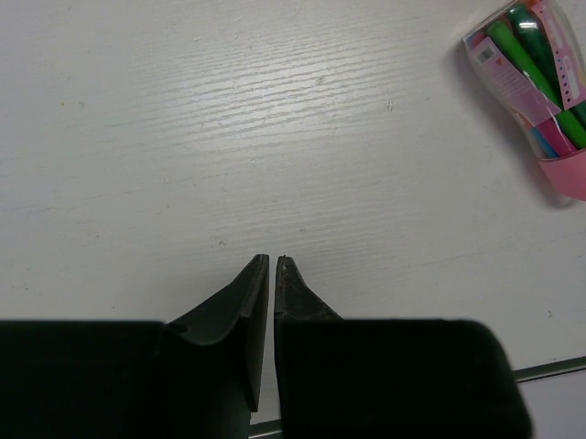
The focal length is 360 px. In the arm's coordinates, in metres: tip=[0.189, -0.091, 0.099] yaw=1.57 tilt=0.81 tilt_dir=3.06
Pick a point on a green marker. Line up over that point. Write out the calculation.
Green marker: at (499, 32)
Going straight down, the gripper lands at: (267, 236)
Error right in the picture: about 0.126 m
Error up in the picture: about 0.118 m
Picture right, in the arm's axes = (cos(yaw), sin(yaw)) = (cos(1.57), sin(1.57)) = (0.001, 1.000)
Picture up, in the arm's axes = (-sin(yaw), cos(yaw)) = (-1.000, 0.001)
Move = error right * picture right + error up * picture up = 0.126 * (0.001, 1.000) + 0.118 * (-1.000, 0.001) = (-0.118, 0.126) m
New position = tip + move = (0.189, -0.091) + (-0.118, 0.126) = (0.071, 0.035) m
Distance to move = sqrt((-0.118)^2 + 0.126^2) = 0.173 m
Lined up before the move (within 0.02 m)? 0.173 >= 0.02, so no
